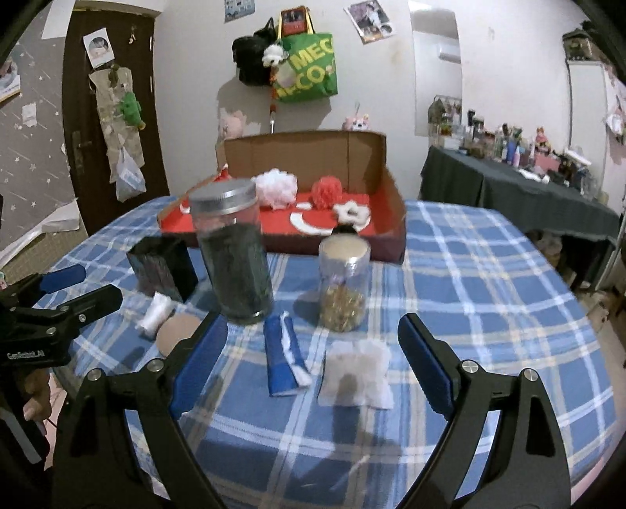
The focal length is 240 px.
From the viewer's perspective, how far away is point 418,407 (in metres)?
0.14

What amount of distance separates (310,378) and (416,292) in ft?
0.49

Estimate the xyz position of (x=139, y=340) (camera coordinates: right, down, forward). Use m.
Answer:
(-0.178, 0.094, 0.192)

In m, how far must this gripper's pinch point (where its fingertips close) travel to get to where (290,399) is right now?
0.08

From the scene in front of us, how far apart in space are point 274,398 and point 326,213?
330mm

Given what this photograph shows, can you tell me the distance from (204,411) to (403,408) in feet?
0.48

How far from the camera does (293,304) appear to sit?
241 mm

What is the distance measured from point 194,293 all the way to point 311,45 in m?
1.22

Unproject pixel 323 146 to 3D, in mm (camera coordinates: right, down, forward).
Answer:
(27, -214, 471)

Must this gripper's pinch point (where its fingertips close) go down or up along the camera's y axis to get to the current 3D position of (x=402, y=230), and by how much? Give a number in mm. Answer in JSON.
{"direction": "up", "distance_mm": 58}

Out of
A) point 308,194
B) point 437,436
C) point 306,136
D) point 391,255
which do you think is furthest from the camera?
point 308,194

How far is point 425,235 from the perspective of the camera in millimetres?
349

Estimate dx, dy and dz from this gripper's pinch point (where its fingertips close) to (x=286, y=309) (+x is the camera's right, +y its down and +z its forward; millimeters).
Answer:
(-26, 23, 107)

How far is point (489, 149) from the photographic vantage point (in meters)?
0.93

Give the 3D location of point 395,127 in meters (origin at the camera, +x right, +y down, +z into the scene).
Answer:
(0.477, -0.687, 1.180)

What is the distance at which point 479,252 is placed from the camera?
298mm

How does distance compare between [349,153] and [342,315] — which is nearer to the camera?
[342,315]

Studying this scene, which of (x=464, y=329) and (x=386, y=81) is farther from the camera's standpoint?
(x=386, y=81)

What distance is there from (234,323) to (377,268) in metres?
0.17

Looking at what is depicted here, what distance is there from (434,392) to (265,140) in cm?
52.4

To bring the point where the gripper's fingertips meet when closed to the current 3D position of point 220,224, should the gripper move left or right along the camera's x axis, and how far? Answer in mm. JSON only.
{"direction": "left", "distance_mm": 67}

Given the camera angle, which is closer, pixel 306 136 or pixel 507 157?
pixel 306 136

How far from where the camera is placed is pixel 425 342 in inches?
3.15

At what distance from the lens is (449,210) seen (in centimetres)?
43.3

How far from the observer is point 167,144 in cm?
144.9

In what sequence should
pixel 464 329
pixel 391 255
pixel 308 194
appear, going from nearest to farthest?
pixel 464 329 < pixel 391 255 < pixel 308 194

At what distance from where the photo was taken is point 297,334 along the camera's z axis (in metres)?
0.21
